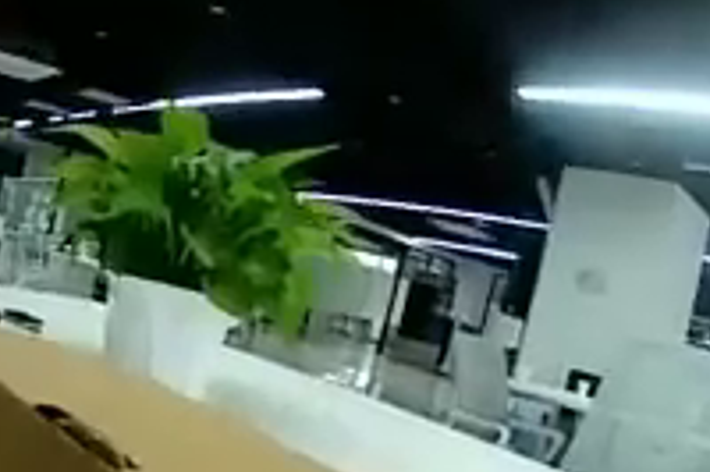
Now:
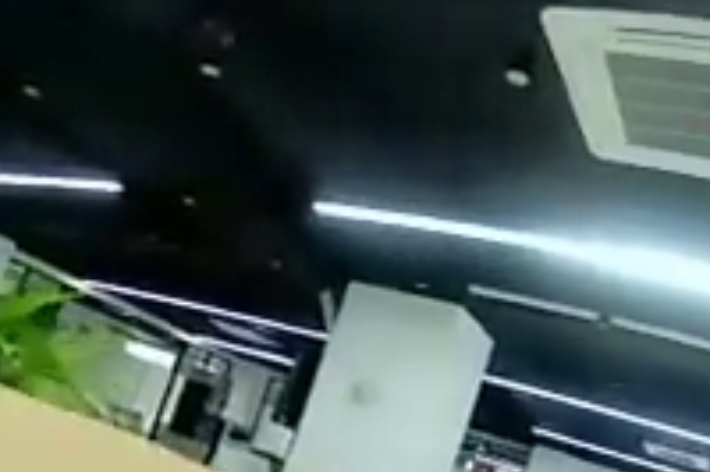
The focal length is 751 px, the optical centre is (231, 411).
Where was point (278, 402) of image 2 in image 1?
[505, 296]
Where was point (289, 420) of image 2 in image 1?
[518, 311]
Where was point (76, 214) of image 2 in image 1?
[280, 126]
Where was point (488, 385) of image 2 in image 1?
[709, 265]
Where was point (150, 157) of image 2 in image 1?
[348, 61]
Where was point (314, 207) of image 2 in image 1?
[519, 94]
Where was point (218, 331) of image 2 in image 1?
[438, 231]
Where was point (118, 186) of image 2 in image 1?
[320, 93]
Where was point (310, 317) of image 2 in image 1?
[529, 207]
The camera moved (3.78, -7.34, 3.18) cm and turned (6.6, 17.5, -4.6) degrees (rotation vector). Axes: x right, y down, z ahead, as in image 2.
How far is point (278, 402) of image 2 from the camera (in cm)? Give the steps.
Same point in image 1: (505, 296)
Lens distortion: too large to triangulate
Estimated depth ≈ 567.2 cm
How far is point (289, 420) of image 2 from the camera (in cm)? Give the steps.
Same point in image 1: (518, 311)
Lens distortion: too large to triangulate
Estimated depth ≈ 566.6 cm
